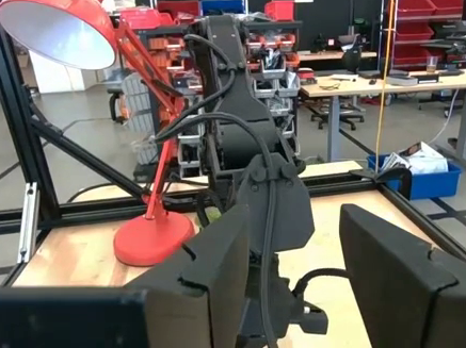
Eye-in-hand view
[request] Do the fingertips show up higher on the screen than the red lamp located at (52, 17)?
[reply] Nope.
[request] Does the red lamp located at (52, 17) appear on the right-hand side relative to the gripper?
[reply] Nope
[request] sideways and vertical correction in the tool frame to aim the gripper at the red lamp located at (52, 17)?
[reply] The gripper should go 0.24 m to the left and 0.07 m up.
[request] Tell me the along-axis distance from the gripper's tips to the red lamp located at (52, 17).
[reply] The red lamp located at (52, 17): 0.31 m.
